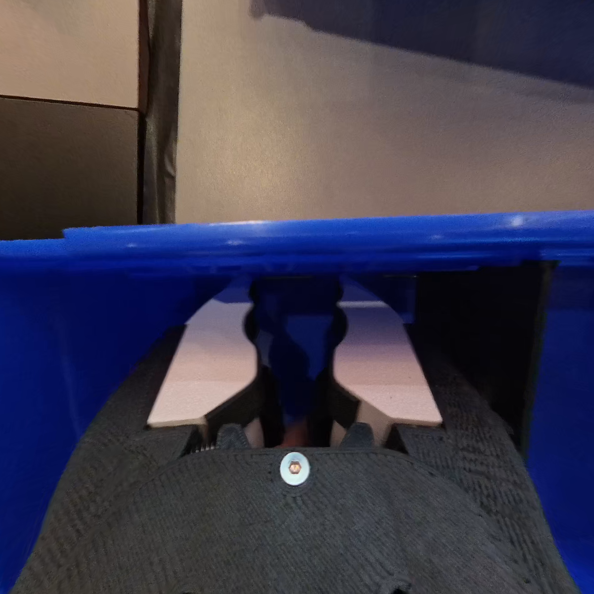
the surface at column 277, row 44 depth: 0.13 m
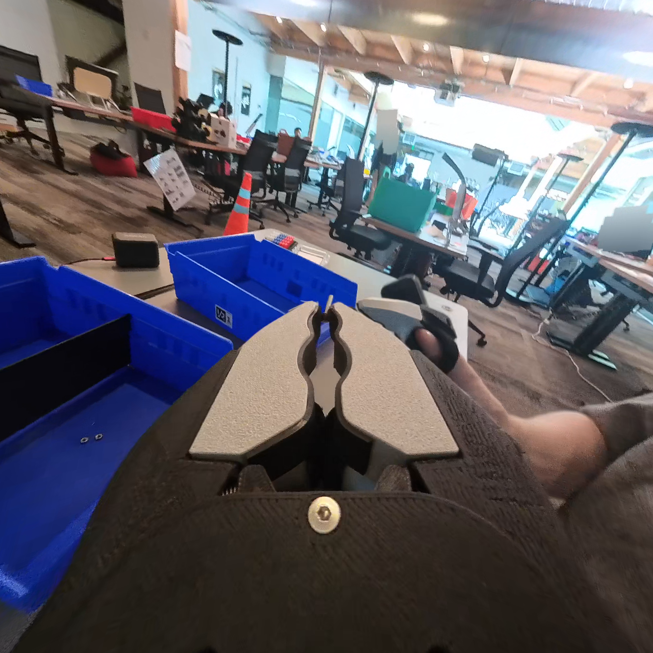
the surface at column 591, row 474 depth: 0.30 m
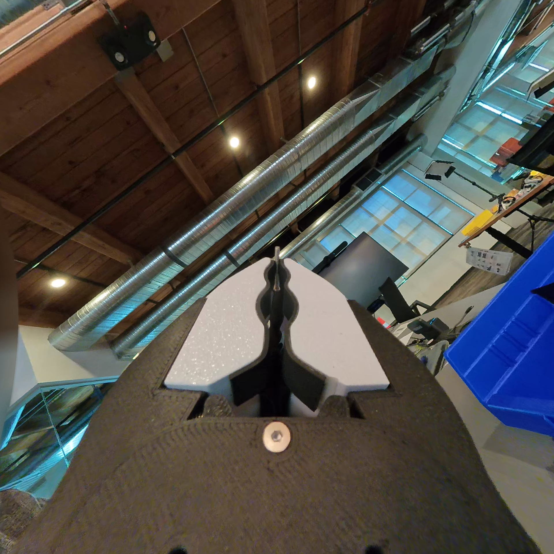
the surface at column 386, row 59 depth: 3.55 m
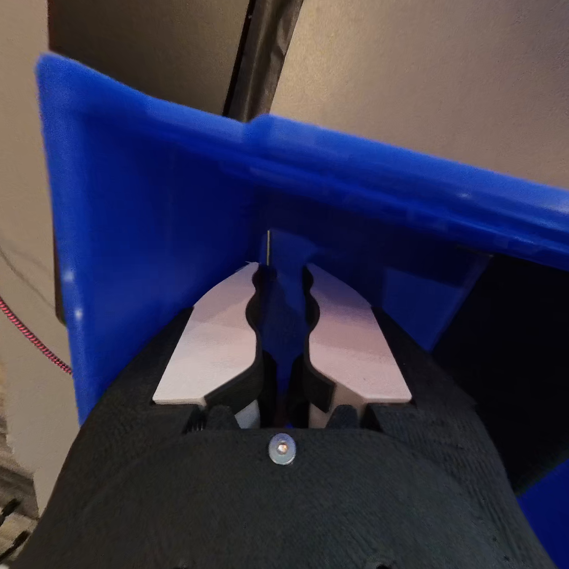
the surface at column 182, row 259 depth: 0.09 m
